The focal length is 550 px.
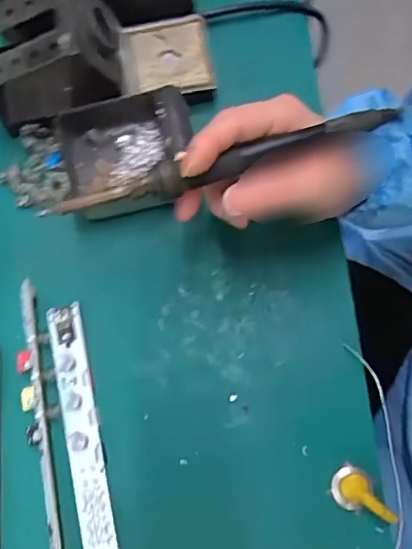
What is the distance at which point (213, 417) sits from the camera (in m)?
0.35

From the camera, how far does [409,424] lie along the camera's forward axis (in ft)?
1.67

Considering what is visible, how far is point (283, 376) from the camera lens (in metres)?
0.36

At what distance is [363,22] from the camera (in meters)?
1.50

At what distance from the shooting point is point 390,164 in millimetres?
347

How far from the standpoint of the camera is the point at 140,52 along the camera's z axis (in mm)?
428

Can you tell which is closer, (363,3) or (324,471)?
(324,471)

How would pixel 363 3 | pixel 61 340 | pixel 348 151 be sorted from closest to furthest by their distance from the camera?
1. pixel 348 151
2. pixel 61 340
3. pixel 363 3

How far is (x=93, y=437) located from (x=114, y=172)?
188 mm

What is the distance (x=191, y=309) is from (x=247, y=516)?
0.450 ft

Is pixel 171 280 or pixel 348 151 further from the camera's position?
pixel 171 280

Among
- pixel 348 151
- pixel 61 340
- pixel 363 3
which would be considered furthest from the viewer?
pixel 363 3

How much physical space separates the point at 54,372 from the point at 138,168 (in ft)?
0.51

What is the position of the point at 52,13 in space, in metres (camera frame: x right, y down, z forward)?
(-0.103, -0.174, 0.372)

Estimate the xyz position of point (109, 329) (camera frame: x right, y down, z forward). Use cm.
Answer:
(-6.6, 3.8, 37.2)

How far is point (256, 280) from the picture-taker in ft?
1.25

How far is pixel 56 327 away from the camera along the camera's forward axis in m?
0.36

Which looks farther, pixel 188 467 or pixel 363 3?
pixel 363 3

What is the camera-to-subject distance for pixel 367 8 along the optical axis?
4.835 ft

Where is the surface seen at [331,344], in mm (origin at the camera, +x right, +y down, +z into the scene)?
(82, 47, 366)

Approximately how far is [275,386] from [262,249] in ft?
0.31

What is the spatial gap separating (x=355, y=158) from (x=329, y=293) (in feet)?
0.31

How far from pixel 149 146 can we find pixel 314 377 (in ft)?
0.66
